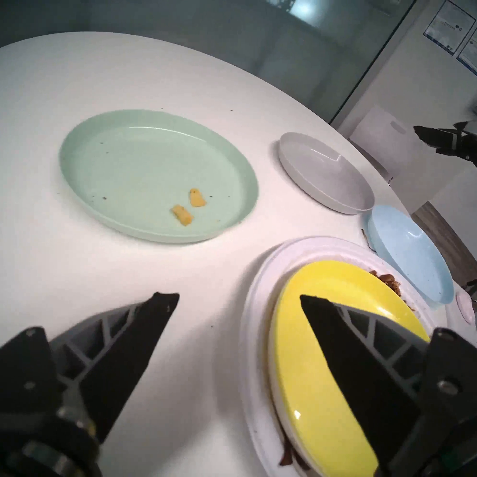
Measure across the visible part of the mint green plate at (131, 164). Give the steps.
Actual size ≈ 18.1 cm
Edges: (60, 149), (254, 204)
Size in pixels = √((254 − 60)² + (204 − 149)²) = 202 px
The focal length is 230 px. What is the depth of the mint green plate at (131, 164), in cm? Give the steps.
Distance = focal length × actual size ÷ size in pixels = 230 × 18.1 ÷ 202 = 20.6 cm
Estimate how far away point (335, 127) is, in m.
1.791
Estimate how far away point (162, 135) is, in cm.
27.0
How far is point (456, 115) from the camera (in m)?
1.232
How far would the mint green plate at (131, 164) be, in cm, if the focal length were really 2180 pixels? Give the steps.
Distance = focal length × actual size ÷ size in pixels = 2180 × 18.1 ÷ 202 = 195.3 cm
